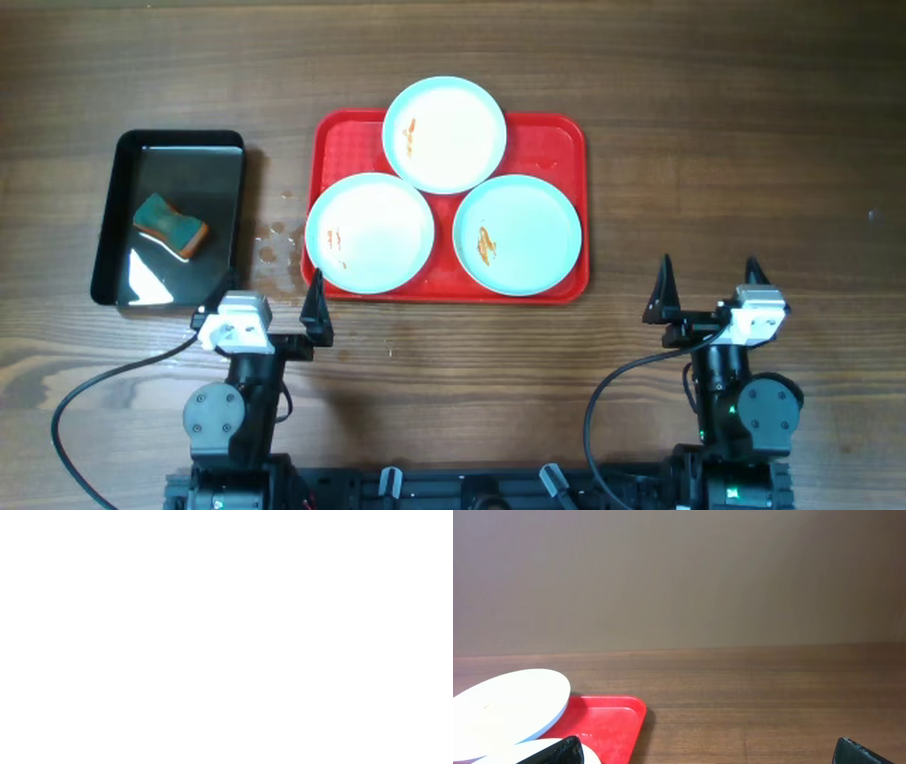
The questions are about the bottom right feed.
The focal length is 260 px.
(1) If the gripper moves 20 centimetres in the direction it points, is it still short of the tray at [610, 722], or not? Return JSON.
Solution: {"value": true}
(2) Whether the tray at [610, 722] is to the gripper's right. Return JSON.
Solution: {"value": false}
